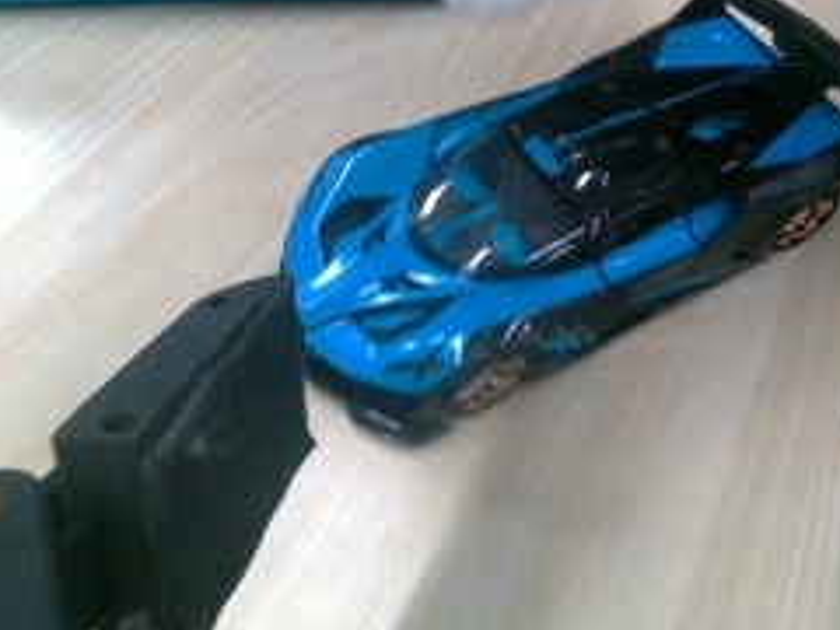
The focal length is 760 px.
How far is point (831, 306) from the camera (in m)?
0.188
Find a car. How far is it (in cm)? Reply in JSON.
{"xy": [502, 225], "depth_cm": 16.5}
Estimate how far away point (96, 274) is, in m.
0.184
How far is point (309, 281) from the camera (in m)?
0.162
